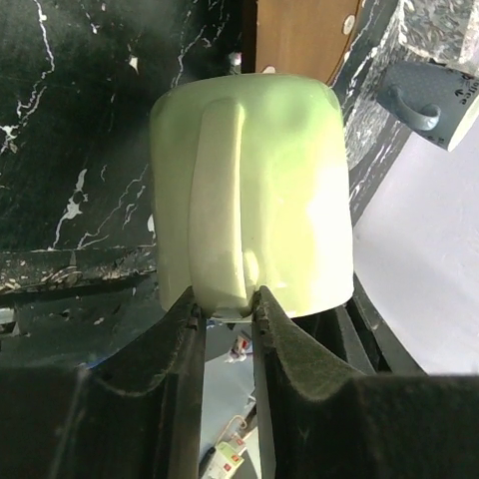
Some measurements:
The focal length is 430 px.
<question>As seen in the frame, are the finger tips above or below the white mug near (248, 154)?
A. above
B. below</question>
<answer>B</answer>
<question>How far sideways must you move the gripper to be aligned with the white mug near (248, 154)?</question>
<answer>0.8cm right</answer>
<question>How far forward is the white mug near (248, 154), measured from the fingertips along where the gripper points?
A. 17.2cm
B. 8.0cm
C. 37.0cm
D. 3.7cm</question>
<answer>D</answer>
